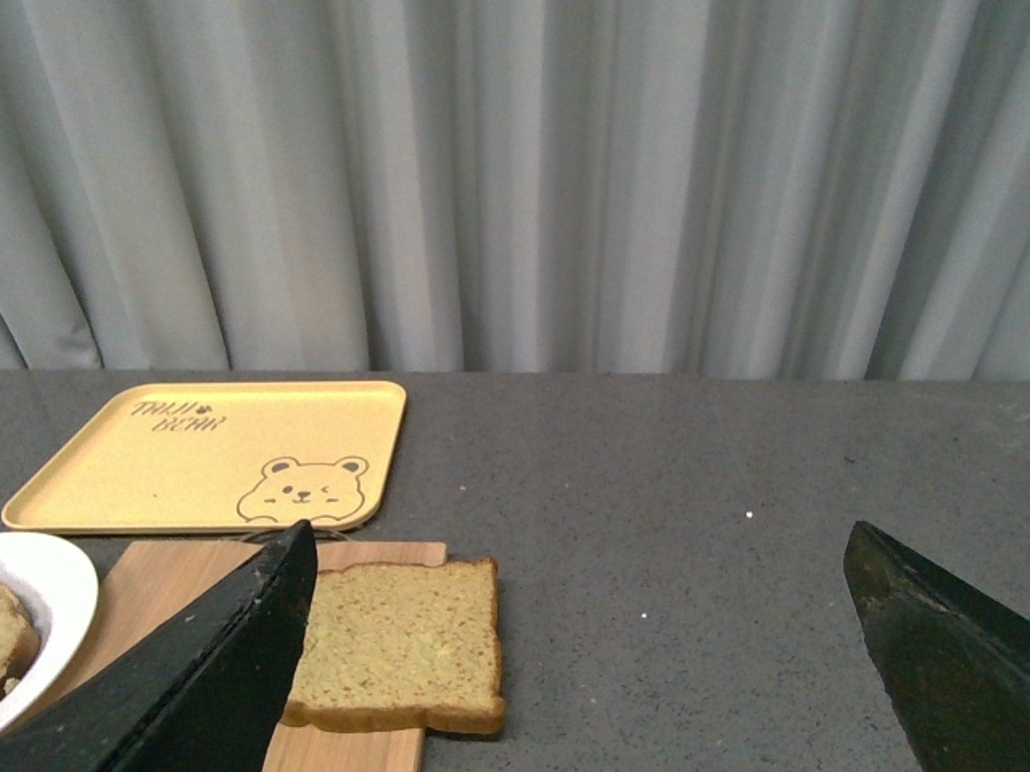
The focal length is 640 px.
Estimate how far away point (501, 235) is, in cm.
69.3
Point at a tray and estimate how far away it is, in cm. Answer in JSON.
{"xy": [173, 457], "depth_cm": 59.5}
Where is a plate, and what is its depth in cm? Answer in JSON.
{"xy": [49, 571], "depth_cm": 42.6}
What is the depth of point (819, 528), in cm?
51.3
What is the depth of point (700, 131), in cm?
61.5
